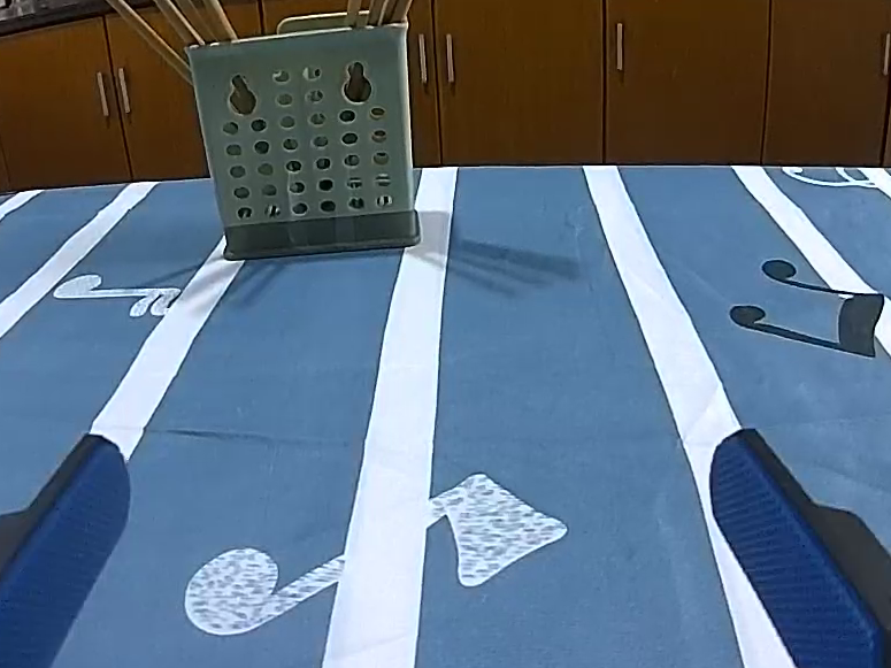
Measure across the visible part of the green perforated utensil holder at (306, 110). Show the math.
Actual span ≈ 12.7 cm
Opposite edges: (203, 142), (409, 127)
Span in the image = √((409 - 203)² + (142 - 127)²) = 207 px
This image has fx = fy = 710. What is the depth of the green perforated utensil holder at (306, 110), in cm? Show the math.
Distance = focal length × actual span / span in the image = 710 × 12.7 / 207 = 43.6 cm
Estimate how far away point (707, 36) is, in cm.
147.3
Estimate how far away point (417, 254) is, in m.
0.44
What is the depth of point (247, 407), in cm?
31.0
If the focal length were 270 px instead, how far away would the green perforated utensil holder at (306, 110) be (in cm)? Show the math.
Distance = focal length × actual span / span in the image = 270 × 12.7 / 207 = 16.6 cm
